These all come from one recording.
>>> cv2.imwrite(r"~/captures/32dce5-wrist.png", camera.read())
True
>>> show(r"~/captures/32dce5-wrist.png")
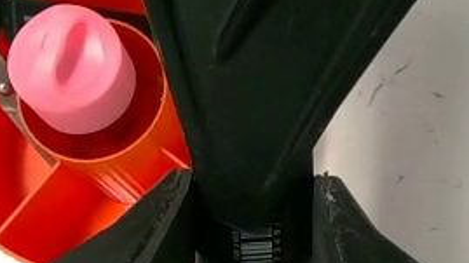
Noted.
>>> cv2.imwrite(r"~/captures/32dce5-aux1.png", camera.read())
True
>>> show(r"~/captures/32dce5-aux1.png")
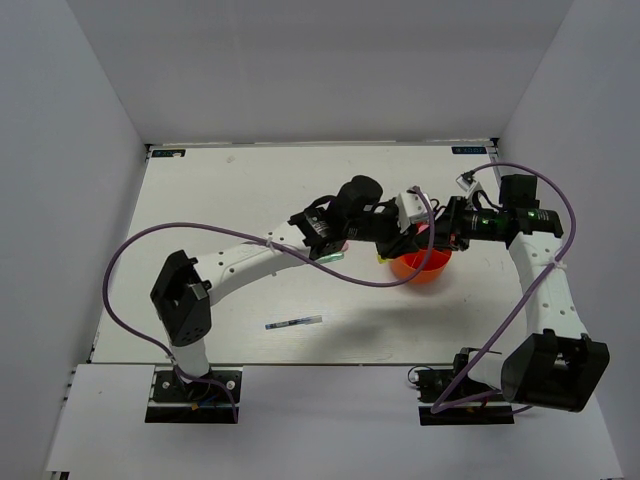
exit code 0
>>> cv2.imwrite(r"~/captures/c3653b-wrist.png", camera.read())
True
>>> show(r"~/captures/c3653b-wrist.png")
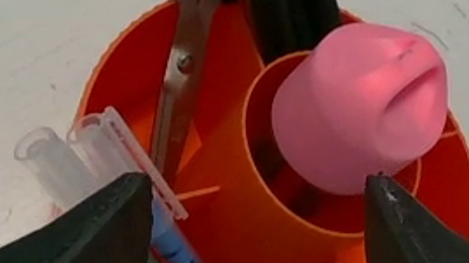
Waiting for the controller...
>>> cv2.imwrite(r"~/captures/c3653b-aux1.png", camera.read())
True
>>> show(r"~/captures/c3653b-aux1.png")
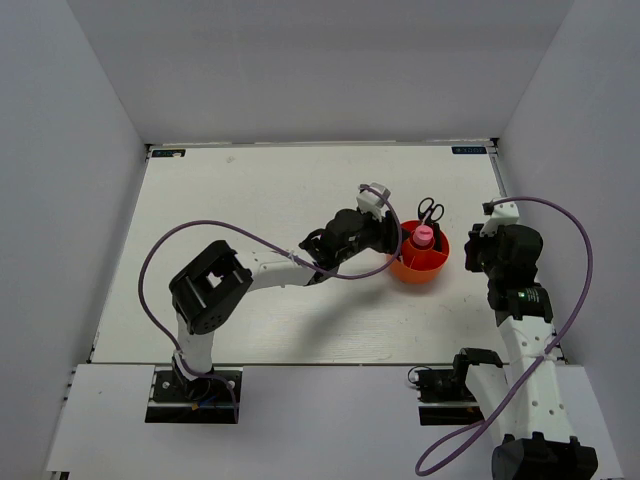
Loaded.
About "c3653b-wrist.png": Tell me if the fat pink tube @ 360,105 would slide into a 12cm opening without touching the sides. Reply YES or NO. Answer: YES
